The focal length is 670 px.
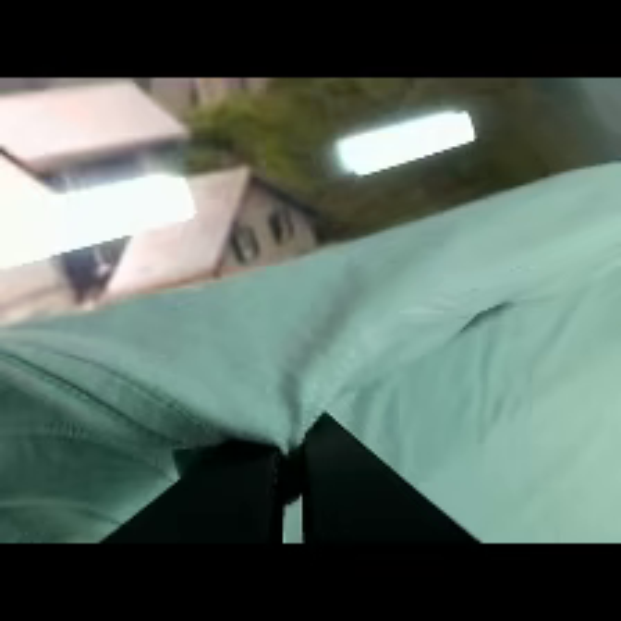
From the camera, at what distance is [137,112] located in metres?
0.307

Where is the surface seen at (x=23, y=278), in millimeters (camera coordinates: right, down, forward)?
(-107, -17, 268)

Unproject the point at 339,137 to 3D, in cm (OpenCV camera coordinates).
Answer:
(2.9, -10.8, 38.9)

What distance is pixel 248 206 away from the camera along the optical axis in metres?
0.342

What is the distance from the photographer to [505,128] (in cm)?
50.0

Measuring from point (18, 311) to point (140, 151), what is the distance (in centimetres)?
9.4

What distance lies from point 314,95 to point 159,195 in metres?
0.124

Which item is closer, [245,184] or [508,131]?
[245,184]

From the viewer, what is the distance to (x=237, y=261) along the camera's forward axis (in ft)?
1.096

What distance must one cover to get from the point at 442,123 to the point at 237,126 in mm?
173

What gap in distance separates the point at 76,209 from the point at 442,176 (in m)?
0.256

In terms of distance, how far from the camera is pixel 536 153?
1.714ft

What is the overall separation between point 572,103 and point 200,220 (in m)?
0.398

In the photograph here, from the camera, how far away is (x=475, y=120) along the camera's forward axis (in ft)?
1.563

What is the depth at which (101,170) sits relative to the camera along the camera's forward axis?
0.294 m

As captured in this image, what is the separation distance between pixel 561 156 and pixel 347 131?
0.243m

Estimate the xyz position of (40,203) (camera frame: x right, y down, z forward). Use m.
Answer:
(-0.103, -0.049, 0.276)

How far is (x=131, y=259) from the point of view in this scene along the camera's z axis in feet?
0.979

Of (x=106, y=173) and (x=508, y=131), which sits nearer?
(x=106, y=173)

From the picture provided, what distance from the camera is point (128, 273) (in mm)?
297
